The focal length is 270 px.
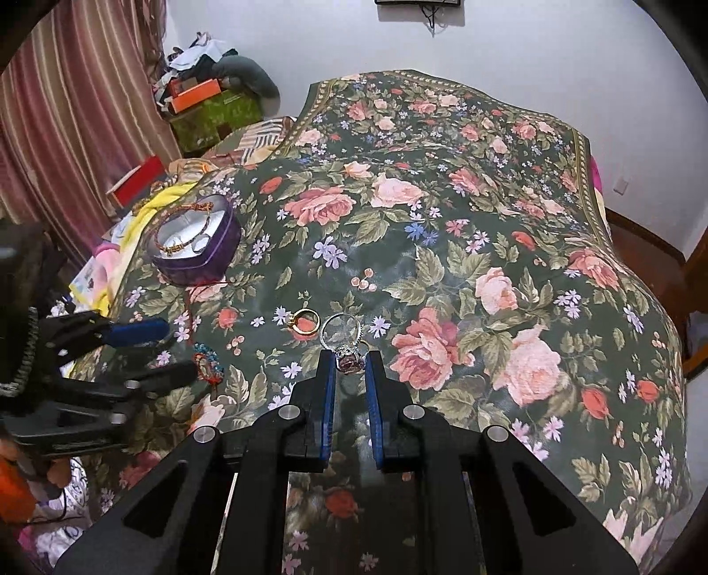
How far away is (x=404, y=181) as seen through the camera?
260 millimetres

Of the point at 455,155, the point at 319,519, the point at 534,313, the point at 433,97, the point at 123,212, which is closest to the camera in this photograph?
the point at 319,519

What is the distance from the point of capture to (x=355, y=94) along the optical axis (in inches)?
20.52

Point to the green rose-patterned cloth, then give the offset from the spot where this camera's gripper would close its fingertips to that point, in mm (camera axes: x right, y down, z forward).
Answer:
(442,220), offset (77, -94, 76)

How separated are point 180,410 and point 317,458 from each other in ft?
0.495

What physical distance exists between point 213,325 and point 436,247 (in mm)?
183

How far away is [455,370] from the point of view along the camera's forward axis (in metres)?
0.152

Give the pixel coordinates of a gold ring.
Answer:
(305,320)

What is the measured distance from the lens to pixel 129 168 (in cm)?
119.3

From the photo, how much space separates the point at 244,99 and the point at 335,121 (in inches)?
49.49

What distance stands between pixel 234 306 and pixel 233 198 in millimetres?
161

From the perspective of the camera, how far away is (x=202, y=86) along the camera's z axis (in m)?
0.982

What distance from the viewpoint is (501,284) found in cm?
17.4

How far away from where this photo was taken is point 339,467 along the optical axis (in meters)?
0.136

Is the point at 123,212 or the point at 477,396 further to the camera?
the point at 123,212

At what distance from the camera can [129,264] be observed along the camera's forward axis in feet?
1.002

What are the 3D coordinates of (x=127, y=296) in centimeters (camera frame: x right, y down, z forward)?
(-23.0, 0.4, 22.2)

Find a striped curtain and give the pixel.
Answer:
(75, 110)

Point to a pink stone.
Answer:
(350,363)

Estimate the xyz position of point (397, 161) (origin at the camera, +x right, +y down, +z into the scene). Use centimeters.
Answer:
(7.0, -17.7, 33.7)

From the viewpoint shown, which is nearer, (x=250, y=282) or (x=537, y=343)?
(x=537, y=343)
